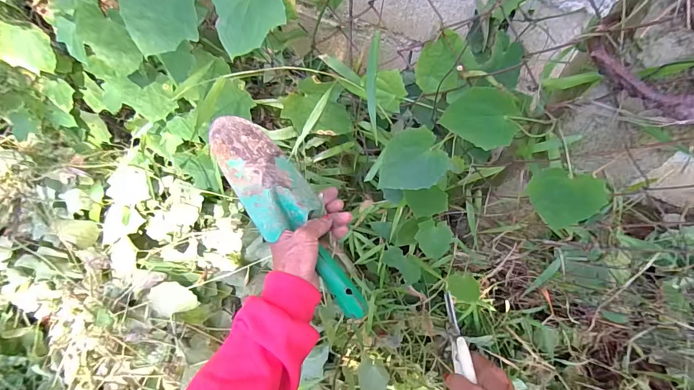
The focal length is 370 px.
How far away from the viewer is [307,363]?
69.2 centimetres

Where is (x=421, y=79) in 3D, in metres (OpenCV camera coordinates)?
(0.080, -0.124, 0.397)

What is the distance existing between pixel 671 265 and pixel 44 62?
1396 millimetres

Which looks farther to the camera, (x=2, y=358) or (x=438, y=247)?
(x=2, y=358)

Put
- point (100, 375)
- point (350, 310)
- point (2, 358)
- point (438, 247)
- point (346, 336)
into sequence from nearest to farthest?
point (350, 310), point (438, 247), point (346, 336), point (100, 375), point (2, 358)

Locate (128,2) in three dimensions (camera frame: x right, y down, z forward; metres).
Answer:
(-0.250, -0.220, 0.422)

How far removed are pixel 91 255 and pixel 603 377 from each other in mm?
1216

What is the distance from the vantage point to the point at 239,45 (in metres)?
0.353

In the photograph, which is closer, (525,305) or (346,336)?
(346,336)

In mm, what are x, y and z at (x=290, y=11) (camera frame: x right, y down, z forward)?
(-61, -197, 397)

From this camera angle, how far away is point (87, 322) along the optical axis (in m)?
0.820

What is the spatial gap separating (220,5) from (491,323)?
81.5 cm

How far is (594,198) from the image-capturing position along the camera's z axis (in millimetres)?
327

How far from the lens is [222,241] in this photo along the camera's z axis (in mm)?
846

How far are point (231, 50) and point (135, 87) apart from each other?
1.292 ft

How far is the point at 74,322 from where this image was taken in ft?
2.706

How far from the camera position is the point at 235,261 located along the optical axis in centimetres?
81.5

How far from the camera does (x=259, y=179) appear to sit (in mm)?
373

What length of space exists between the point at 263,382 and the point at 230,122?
250mm

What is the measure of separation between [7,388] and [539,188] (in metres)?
1.274

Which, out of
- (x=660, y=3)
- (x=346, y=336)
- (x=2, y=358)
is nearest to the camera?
(x=660, y=3)

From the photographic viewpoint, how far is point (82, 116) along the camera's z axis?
917mm

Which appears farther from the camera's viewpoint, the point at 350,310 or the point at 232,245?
the point at 232,245
